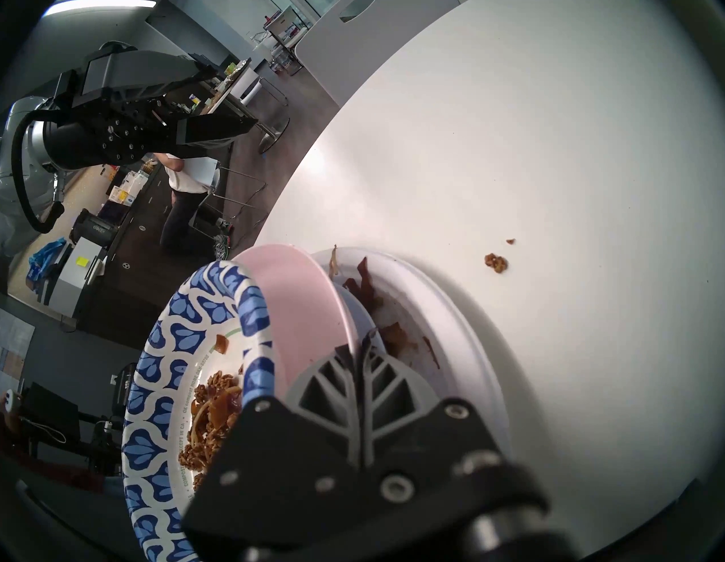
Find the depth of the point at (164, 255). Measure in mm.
2032 mm.
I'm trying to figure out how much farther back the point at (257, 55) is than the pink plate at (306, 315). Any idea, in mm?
Around 4280 mm, I think.
